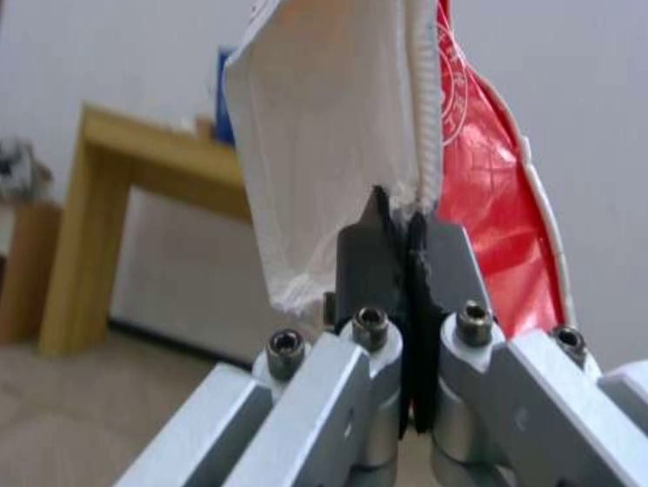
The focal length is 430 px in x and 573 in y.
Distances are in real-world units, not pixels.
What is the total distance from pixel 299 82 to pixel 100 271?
2.076 m

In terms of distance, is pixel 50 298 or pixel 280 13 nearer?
pixel 280 13

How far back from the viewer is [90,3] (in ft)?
6.970

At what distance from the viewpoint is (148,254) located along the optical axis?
6.821ft

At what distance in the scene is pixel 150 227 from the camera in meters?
2.064

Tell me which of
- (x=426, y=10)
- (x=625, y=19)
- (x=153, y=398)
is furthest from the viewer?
(x=625, y=19)

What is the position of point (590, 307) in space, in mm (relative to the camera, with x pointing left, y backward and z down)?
(-1283, -1957, 231)

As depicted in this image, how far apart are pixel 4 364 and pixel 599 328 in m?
2.474

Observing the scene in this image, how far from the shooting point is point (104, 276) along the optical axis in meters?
2.006

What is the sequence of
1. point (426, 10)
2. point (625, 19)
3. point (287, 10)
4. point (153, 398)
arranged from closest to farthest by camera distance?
point (426, 10), point (287, 10), point (153, 398), point (625, 19)

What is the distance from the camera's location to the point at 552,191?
1929 millimetres

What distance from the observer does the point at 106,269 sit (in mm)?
2010

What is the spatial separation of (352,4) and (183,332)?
2.073 meters

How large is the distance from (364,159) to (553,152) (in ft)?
6.963

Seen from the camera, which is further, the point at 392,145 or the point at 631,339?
the point at 631,339

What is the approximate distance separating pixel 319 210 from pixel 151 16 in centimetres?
213.0

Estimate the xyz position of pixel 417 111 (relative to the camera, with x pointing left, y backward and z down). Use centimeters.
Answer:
(-2.8, -12.1, -2.9)

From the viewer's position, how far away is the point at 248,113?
0.154 m

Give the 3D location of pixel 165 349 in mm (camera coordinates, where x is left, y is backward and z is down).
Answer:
(733, -2050, 368)

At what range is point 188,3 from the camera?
191.0 centimetres

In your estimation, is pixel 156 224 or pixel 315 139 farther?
pixel 156 224

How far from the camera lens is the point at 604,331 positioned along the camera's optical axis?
1954mm

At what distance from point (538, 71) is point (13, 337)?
241.1cm
